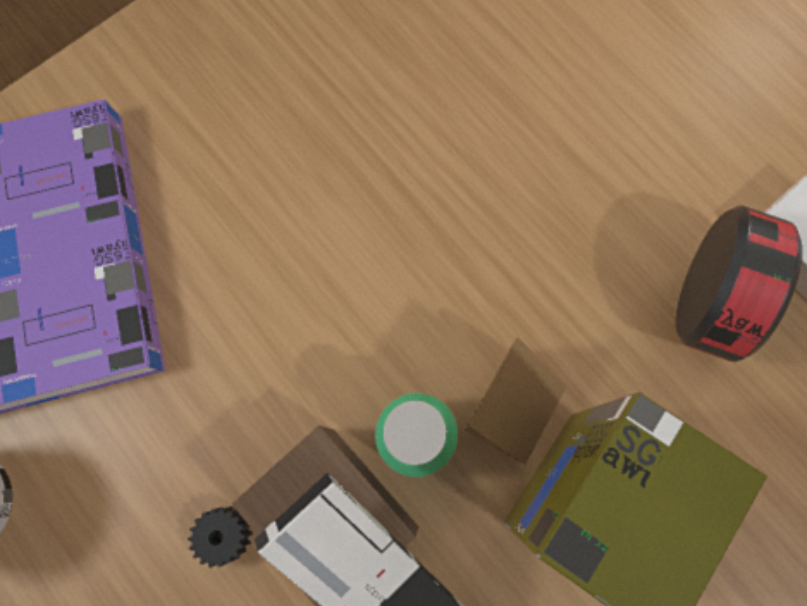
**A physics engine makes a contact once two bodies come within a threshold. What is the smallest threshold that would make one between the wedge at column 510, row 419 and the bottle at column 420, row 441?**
6 mm

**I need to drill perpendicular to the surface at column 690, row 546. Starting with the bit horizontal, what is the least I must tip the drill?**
90 deg

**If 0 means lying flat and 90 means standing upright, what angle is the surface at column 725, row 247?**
90 deg

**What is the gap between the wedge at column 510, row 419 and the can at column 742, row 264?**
72 mm

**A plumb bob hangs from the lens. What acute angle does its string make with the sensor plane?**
77 deg

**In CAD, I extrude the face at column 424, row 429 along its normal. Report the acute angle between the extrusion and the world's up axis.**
0 deg

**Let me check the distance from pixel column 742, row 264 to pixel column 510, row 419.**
147 mm

